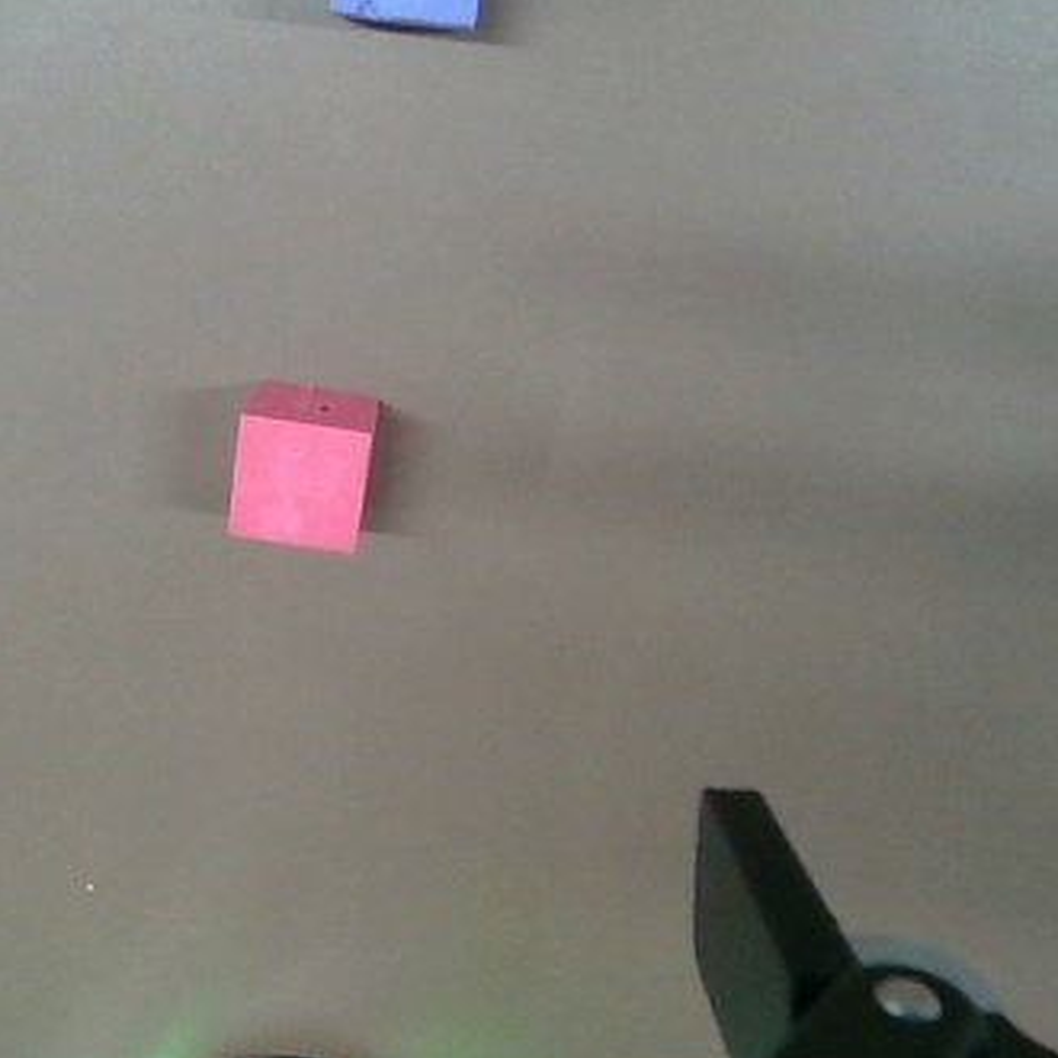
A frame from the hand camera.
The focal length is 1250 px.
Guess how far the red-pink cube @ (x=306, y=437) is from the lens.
0.563 metres from the camera.
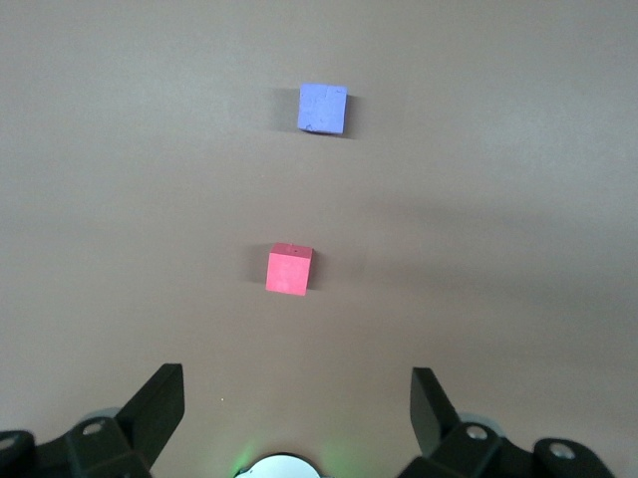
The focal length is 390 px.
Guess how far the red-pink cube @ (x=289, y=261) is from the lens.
0.566 metres from the camera.
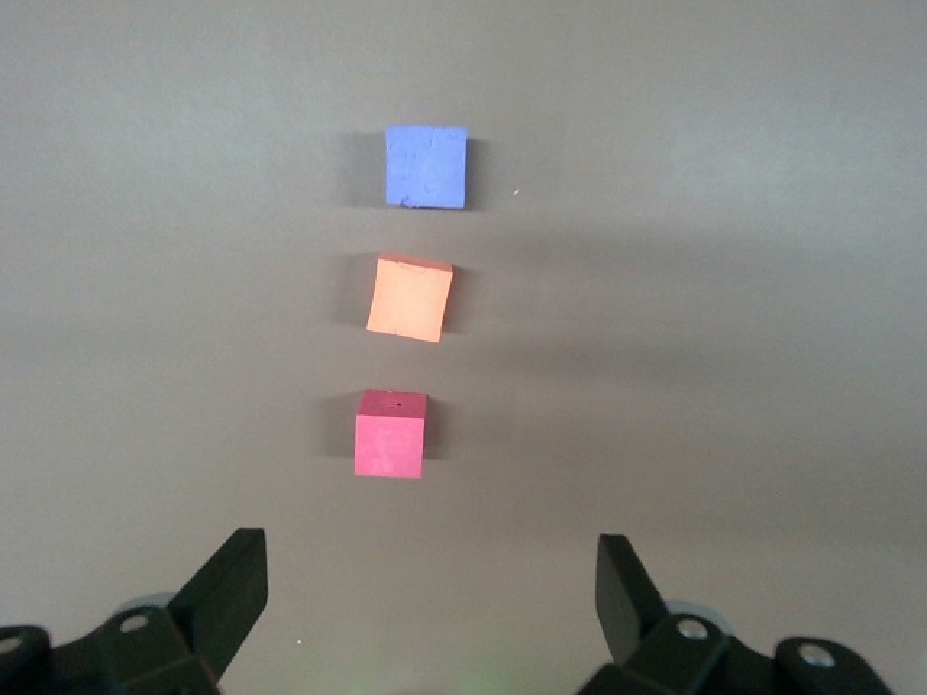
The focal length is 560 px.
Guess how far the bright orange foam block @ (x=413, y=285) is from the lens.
0.460 metres from the camera.
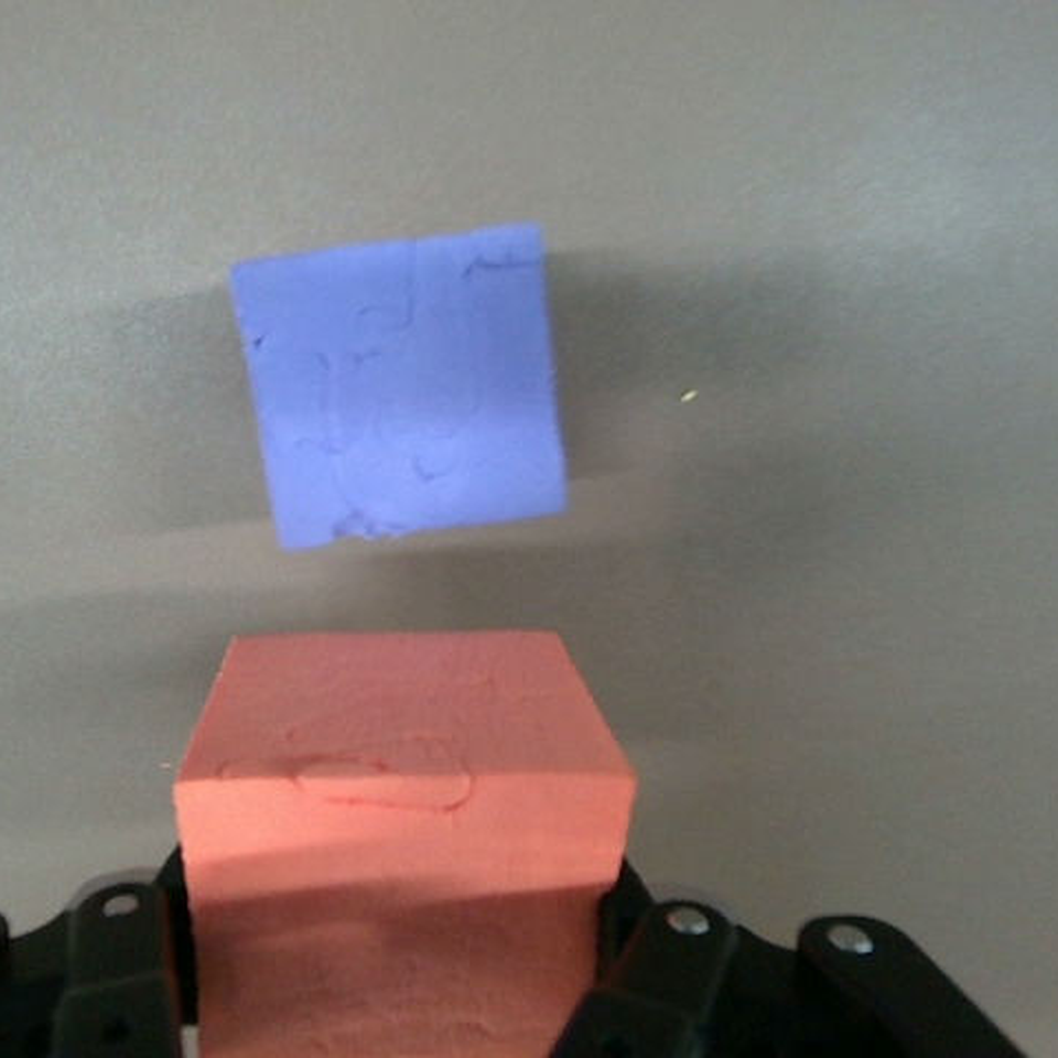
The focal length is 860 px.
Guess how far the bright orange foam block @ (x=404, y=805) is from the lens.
0.115 metres from the camera.
